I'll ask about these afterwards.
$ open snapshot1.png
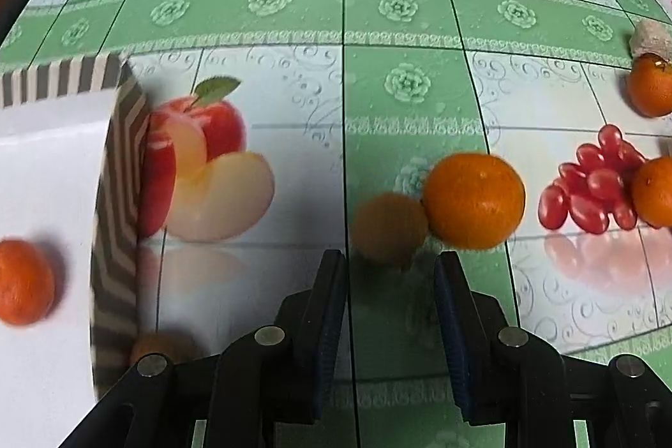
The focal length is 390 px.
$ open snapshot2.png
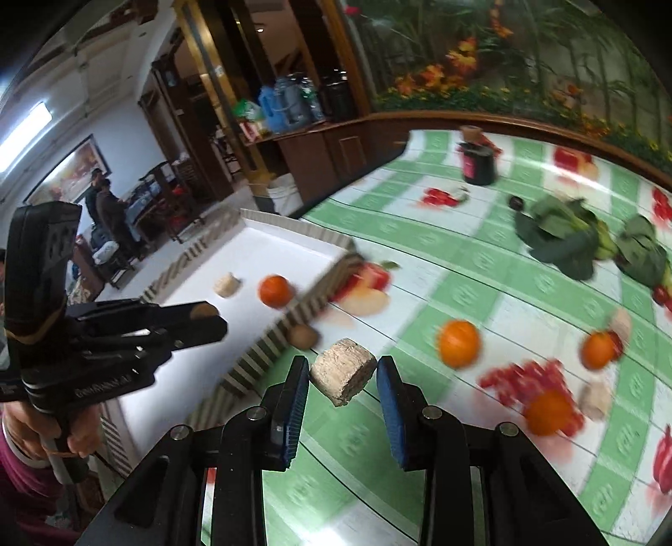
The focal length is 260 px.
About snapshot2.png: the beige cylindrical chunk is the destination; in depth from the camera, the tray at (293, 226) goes closer
